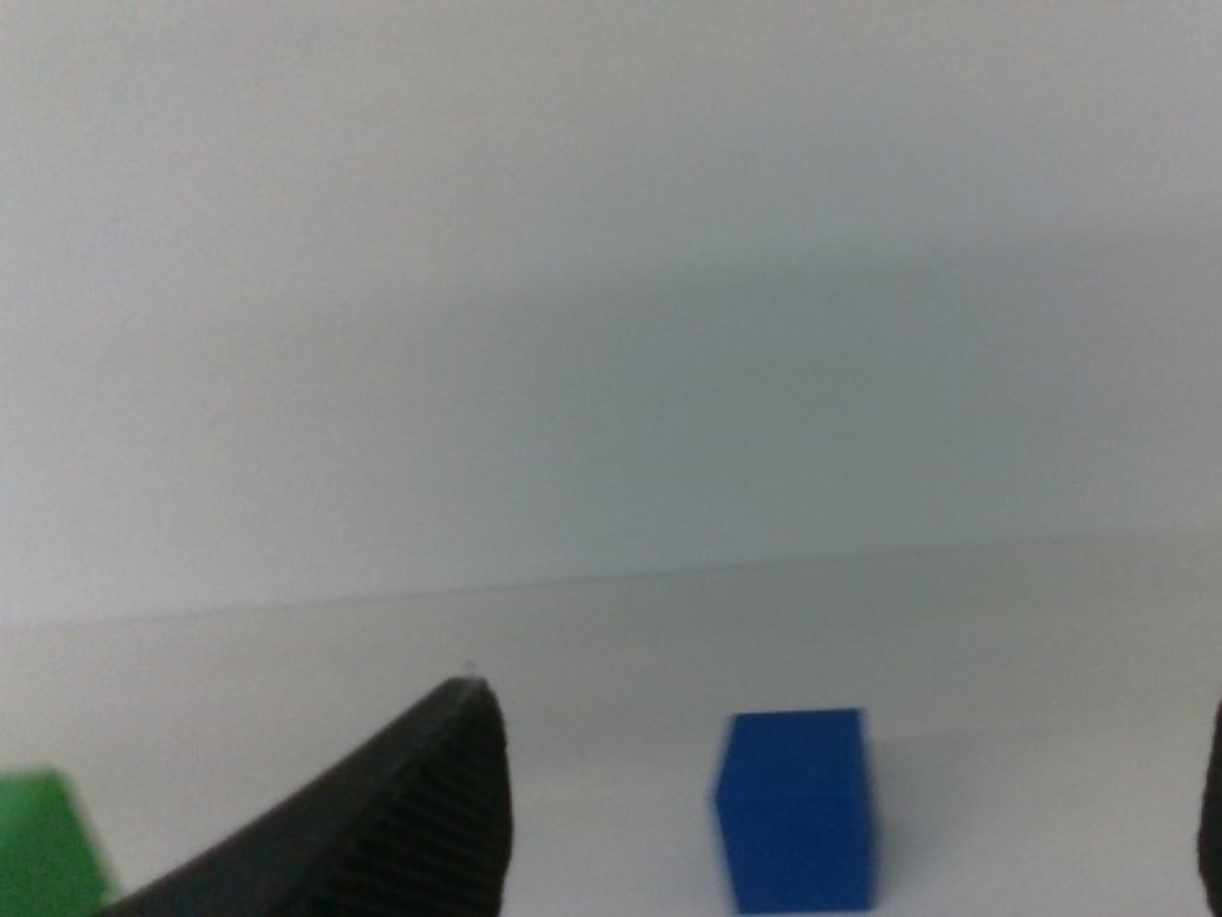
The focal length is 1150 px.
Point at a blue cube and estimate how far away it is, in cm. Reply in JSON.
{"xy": [798, 808], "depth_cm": 38.3}
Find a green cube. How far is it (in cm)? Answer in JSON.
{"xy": [39, 849], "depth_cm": 34.0}
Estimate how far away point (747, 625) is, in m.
0.617
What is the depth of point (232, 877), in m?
0.079
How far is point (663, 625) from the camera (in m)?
0.628
